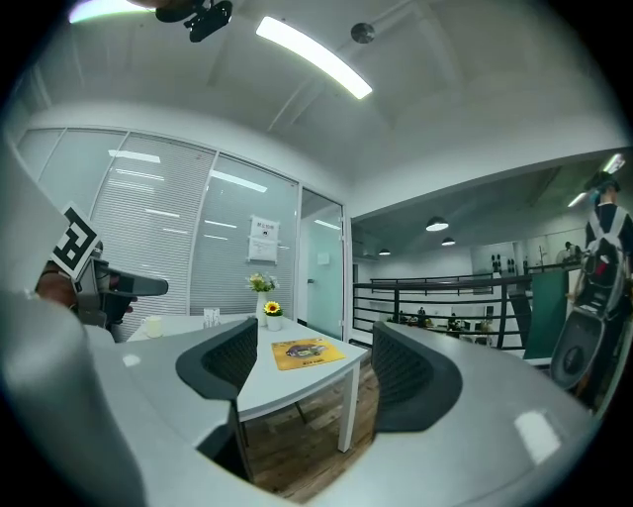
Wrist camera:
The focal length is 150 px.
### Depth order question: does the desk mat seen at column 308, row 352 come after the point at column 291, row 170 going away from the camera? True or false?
false

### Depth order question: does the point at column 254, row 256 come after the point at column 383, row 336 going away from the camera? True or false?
true

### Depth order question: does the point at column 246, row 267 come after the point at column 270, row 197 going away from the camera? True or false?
false

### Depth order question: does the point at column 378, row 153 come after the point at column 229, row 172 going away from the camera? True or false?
true

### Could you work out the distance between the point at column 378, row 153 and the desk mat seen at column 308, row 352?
approximately 2.80 meters

